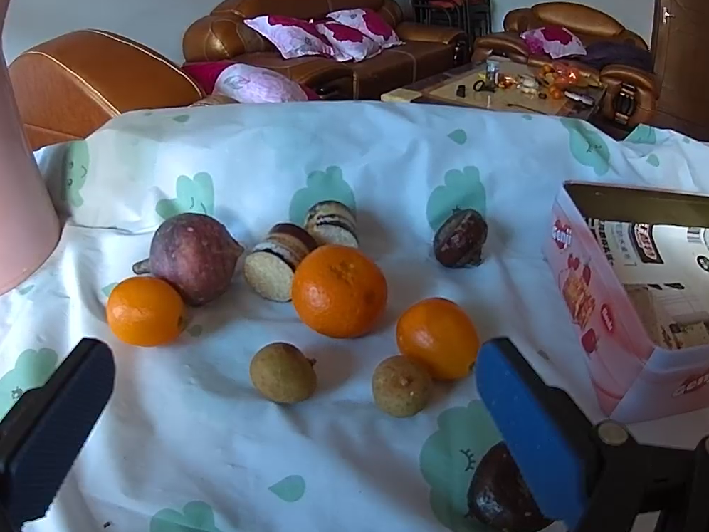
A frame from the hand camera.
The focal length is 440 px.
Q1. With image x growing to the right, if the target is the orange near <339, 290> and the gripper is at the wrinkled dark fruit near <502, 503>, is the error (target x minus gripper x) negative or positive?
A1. negative

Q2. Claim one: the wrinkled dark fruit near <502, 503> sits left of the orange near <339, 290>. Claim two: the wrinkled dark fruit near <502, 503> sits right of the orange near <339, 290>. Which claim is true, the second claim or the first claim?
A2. the second claim

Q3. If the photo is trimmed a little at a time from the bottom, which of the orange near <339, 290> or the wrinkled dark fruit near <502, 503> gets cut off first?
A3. the wrinkled dark fruit

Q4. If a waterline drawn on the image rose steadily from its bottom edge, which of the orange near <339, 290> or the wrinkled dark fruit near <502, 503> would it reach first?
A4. the wrinkled dark fruit

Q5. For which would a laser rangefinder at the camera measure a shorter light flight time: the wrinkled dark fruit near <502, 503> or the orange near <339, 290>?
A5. the wrinkled dark fruit

